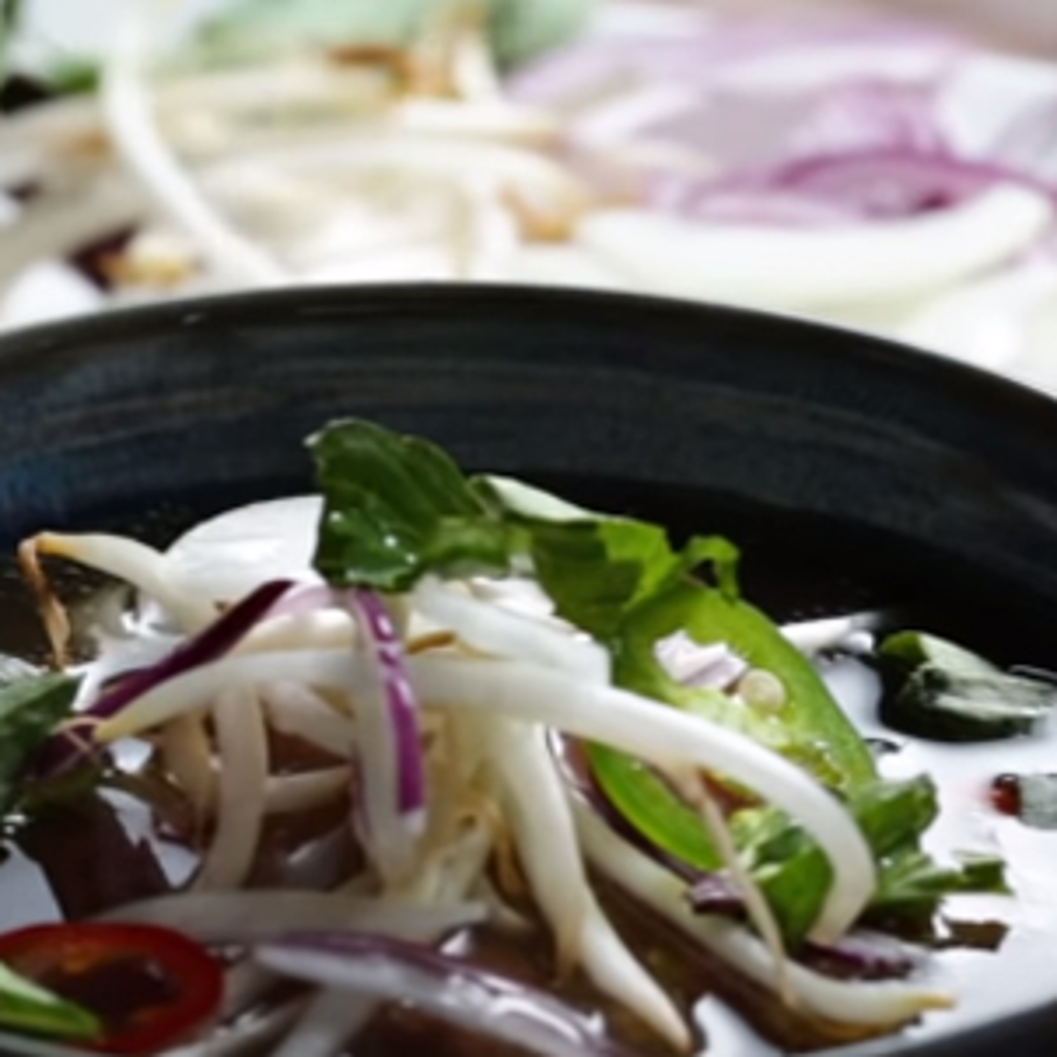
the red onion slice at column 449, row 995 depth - 381 mm
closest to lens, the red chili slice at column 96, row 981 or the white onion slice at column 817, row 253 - The red chili slice
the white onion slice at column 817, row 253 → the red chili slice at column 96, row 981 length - 352 mm
